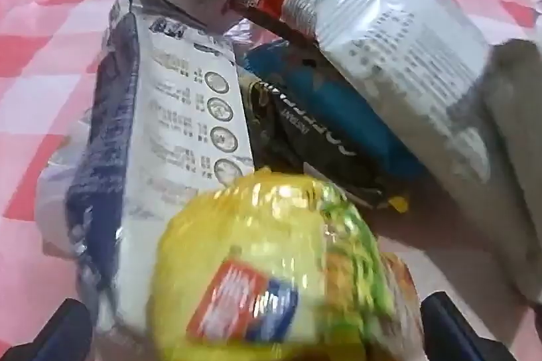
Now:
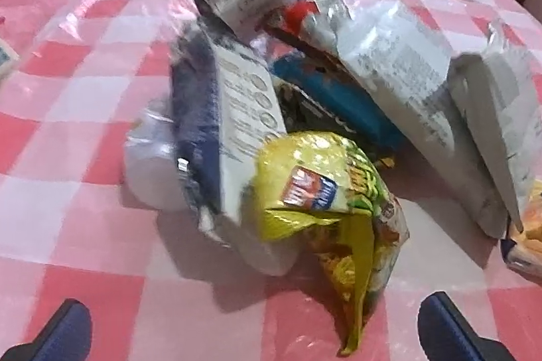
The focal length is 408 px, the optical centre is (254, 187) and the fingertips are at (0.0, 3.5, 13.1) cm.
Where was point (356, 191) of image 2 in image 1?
[336, 304]
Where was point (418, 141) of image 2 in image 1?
[441, 172]
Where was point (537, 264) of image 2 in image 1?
out of view
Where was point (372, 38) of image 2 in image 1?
[373, 16]
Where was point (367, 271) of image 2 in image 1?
out of view
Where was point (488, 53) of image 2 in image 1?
out of view
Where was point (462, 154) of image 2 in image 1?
[499, 190]
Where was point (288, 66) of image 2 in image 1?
[269, 58]
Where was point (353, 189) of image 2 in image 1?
[330, 300]
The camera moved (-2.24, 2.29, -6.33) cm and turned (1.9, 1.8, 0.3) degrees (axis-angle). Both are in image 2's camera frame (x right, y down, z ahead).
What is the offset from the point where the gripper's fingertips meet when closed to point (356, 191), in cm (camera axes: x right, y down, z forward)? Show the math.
In image 1: (336, 304)
Lens distortion: small
With the camera's turn undone = (336, 304) rotated by (-1.9, -1.8, -0.3) degrees = (324, 318)
Parallax in y = 318 - 191 = 127 px
Pixels from centre = 318 - 187 = 131 px
Depth = (focal length * move down - pixels from centre * move ahead) / parallax = (408 * 2.29 - 131 * (-6.33)) / 127 = (934.32 - (-829.23)) / 127 = 1763.55 / 127 = 13.9 cm
Right of the camera = (x - centre x) * depth / focal length = (356 - 254) * 13.9 / 408 = 3.5 cm
Down from the camera = (y - centre y) * depth / focal length = (191 - 187) * 13.9 / 408 = 0.1 cm
Offset = (right, down, depth) - fingertips = (3.5, 0.1, 13.9) - (0.0, 3.5, 13.1) = (3.5, -3.4, 0.8) cm
Is that point where the fingertips would close? no
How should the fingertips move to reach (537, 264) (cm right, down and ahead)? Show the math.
In image 1: out of view, so can't triangulate
Estimated depth ~ 17.1 cm
Right of the camera ~ 14.6 cm
Down from the camera ~ 4.0 cm
Offset = (right, down, depth) - fingertips = (14.6, 4.0, 17.1) - (0.0, 3.5, 13.1) = (14.6, 0.5, 4.0) cm
Is that point where the fingertips would close? no
